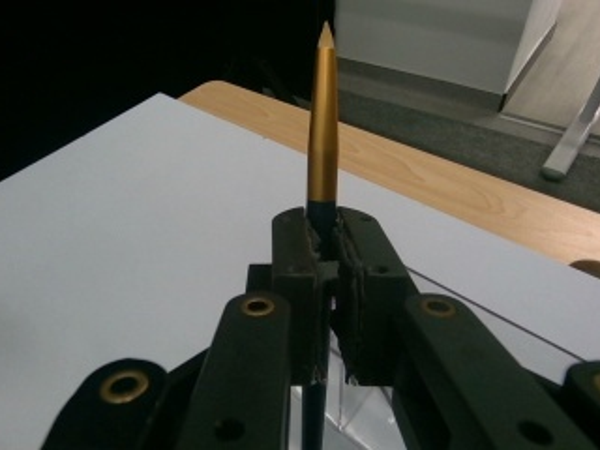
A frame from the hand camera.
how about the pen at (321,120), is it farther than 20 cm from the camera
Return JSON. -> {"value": false}
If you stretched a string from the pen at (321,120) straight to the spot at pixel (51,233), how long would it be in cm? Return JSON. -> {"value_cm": 37.4}
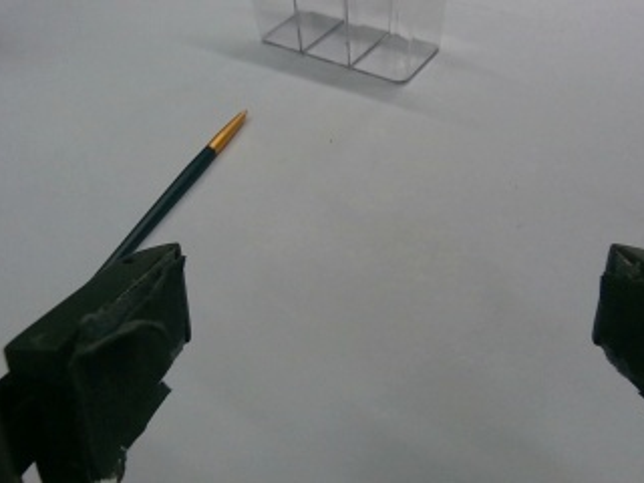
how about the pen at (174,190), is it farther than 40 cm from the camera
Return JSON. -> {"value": false}
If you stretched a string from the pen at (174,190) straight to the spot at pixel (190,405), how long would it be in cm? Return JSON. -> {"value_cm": 11.7}
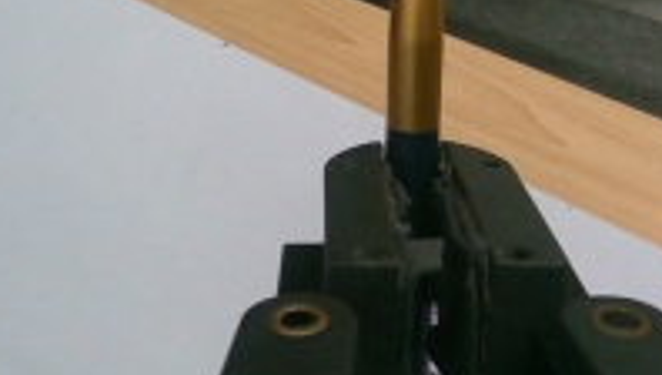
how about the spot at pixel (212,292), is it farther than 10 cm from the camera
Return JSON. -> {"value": true}
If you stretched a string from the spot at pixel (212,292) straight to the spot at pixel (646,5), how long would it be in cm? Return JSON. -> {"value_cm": 150.5}
